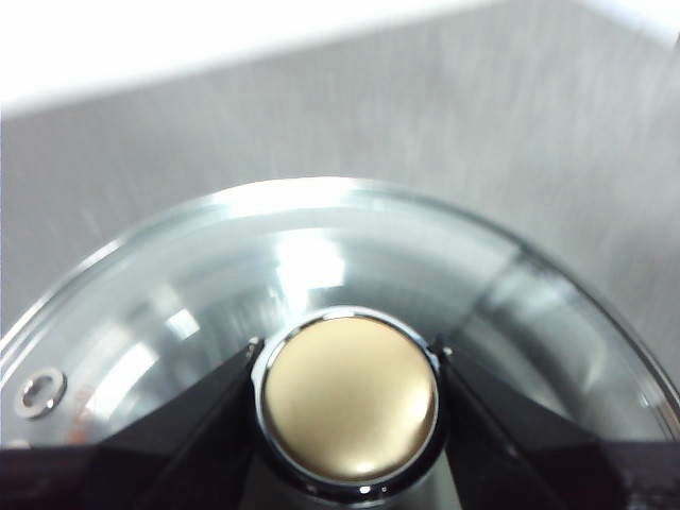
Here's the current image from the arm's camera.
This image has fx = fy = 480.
[request] From this vantage point, how far off is the spot at (422, 383), in millimeters? Roughly is fine.
[reply] 101
[request] From this vantage point, how far off is the spot at (421, 269), in millimeters? Roughly is fine.
[reply] 205
[request] From this vantage point, how far off is the spot at (284, 210), in millimeters? Roughly is fine.
[reply] 220
[request] From this vantage point, how far off is the spot at (461, 155), in millimeters? Roughly is fine.
[reply] 521
[request] From this vantage point, how far off is the spot at (559, 96), in millimeters? Roughly is fine.
[reply] 605
[request] From this vantage point, how far off is the spot at (258, 106), in millimeters? Roughly is fine.
[reply] 558
[request] Let me know the depth of the spot at (468, 156). Measure in millimeters. Roughly is fine.
[reply] 521
